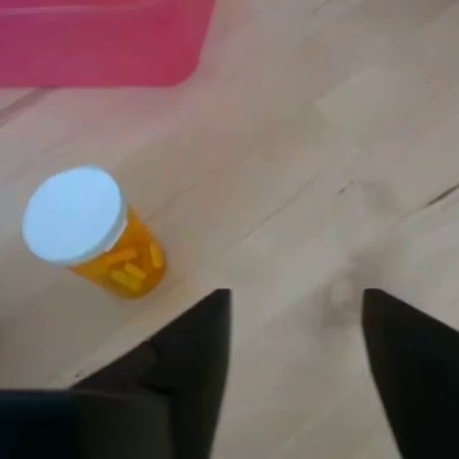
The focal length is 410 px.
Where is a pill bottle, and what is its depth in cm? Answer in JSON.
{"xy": [84, 231], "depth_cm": 16.5}
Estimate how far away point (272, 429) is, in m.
0.18
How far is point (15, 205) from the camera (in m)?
0.26
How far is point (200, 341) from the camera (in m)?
0.07
